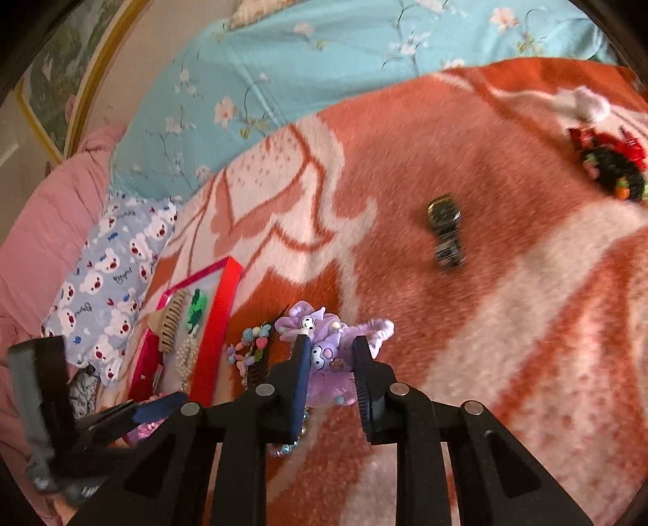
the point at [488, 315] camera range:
126 mm
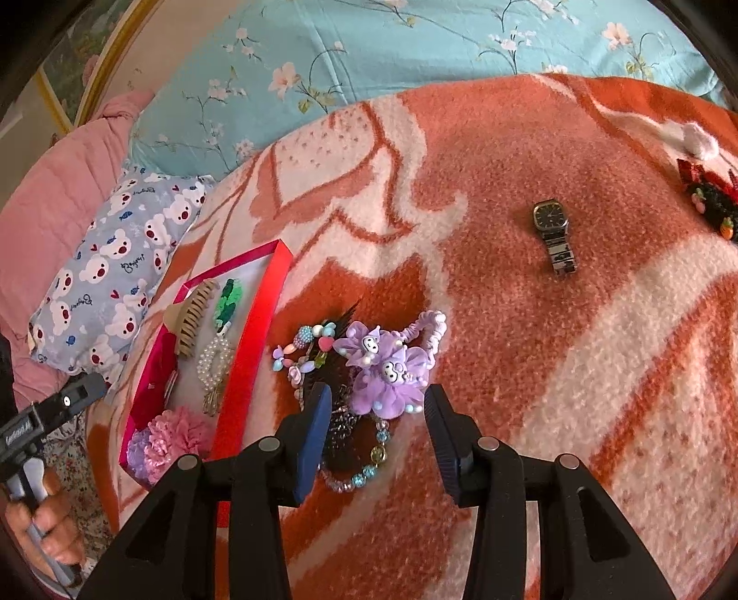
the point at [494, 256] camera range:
196 mm
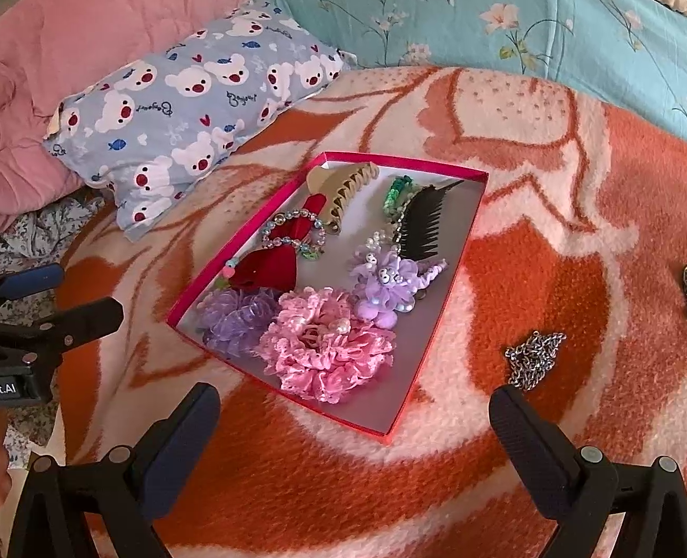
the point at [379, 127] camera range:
451 mm
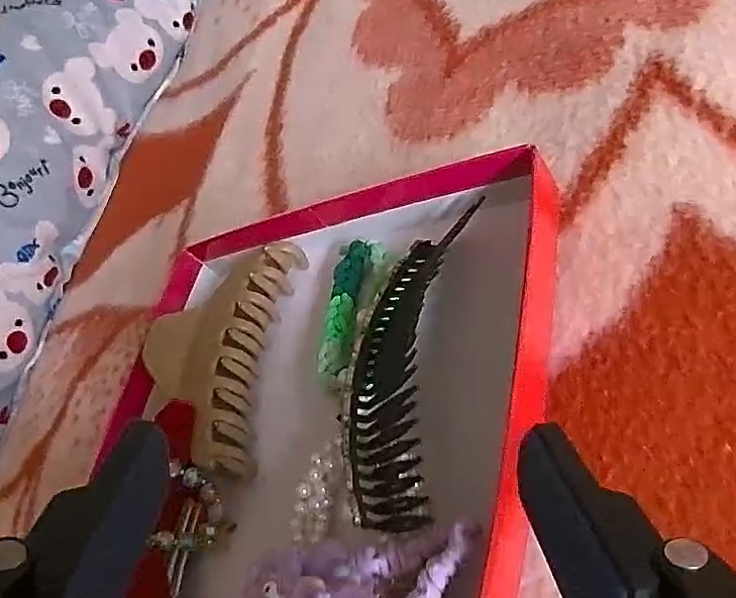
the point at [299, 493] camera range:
216 mm
